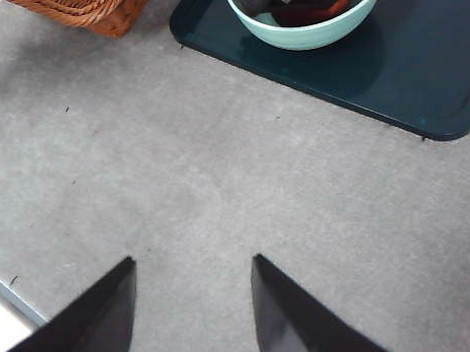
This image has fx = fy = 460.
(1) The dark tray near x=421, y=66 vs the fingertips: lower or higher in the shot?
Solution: Higher
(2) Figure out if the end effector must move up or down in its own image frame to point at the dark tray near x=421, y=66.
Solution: Up
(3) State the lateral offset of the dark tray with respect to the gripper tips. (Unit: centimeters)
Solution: Right: 16.8cm
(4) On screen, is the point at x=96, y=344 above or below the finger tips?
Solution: Below
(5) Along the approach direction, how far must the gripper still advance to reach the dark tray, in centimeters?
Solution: 23.5cm
